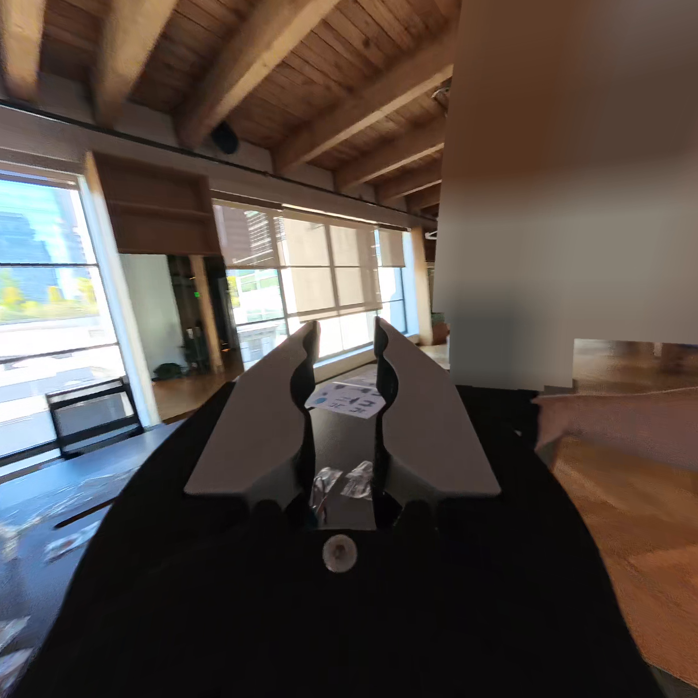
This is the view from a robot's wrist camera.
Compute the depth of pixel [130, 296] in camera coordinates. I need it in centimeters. 261.4 cm or so.
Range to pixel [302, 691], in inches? The depth is 1.5 in.
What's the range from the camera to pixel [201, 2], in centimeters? 201.9 cm from the camera.
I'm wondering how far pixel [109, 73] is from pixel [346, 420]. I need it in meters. Just about 3.172 m.
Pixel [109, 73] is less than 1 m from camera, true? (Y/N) N
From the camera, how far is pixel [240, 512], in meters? Maybe 0.063 m.
